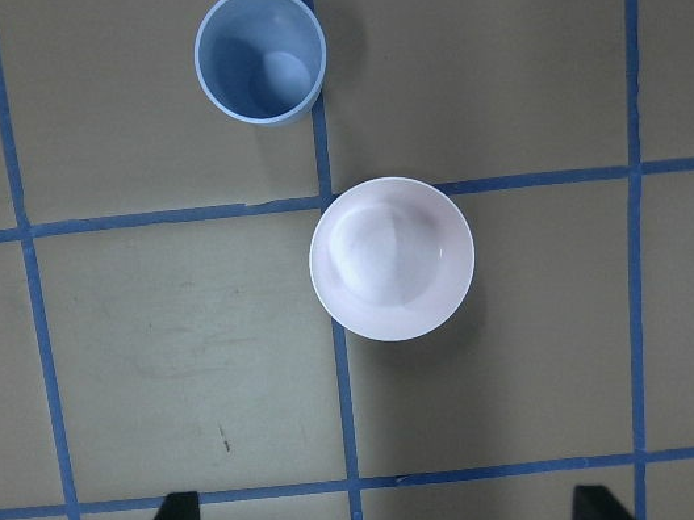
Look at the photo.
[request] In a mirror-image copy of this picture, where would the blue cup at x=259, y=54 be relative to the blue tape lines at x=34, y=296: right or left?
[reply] left
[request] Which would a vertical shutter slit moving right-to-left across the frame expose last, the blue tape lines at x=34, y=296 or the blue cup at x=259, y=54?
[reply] the blue tape lines
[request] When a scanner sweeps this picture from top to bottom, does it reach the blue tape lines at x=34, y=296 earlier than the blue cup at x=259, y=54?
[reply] no
